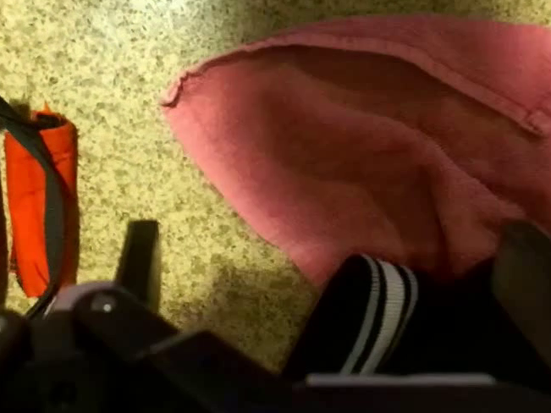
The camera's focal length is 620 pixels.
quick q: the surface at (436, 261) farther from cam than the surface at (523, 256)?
Yes
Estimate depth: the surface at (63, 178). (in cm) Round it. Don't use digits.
Thirty-five centimetres
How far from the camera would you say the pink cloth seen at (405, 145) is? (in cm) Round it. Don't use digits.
Thirty-six centimetres
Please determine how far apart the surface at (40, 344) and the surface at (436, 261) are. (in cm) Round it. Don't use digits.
Thirty-one centimetres
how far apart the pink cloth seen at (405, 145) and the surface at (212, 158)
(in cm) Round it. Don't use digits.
Eleven centimetres
